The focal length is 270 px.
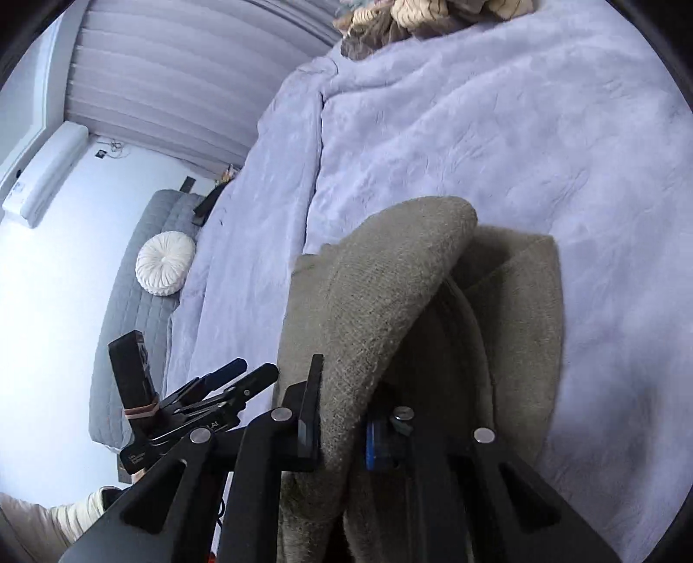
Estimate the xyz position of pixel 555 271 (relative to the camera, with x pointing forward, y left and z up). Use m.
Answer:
(0.114, -0.120, 0.014)

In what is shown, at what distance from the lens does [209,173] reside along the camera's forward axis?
1702 millimetres

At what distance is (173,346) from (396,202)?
1.138 metres

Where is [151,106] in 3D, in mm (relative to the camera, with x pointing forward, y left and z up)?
(1015, 1181, 1180)

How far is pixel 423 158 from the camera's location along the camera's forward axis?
234mm

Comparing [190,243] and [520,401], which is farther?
[190,243]

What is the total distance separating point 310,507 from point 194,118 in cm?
185.6

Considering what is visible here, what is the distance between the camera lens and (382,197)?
273mm

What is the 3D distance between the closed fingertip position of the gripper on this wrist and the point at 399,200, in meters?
0.184

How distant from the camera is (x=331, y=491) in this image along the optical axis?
0.066m

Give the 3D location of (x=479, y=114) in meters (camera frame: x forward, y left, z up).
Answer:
(0.182, -0.130, 0.170)

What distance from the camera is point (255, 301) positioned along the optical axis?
0.427m

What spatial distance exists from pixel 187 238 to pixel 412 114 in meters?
1.282

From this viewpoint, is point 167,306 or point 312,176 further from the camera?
point 167,306

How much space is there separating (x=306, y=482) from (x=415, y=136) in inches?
12.45

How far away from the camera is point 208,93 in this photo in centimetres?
104.1

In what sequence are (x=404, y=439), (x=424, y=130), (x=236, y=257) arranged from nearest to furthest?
(x=404, y=439), (x=424, y=130), (x=236, y=257)

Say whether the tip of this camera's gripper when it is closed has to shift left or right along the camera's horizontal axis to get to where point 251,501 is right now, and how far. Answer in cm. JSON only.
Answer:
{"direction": "left", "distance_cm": 1.9}

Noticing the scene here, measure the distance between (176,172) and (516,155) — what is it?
2078 mm

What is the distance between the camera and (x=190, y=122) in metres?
1.221

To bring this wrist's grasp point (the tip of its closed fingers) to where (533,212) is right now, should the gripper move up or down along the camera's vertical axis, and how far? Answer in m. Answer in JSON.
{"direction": "up", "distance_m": 0.091}

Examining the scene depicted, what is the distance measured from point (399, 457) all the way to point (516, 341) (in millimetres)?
78

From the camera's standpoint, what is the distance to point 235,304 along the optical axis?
0.481m

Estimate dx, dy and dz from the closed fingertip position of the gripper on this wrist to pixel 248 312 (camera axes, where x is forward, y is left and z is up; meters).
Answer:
(0.305, 0.158, 0.009)

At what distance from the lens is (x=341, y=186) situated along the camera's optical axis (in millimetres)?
351

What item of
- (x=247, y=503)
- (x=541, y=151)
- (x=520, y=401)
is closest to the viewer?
(x=247, y=503)

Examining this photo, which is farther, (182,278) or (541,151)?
(182,278)
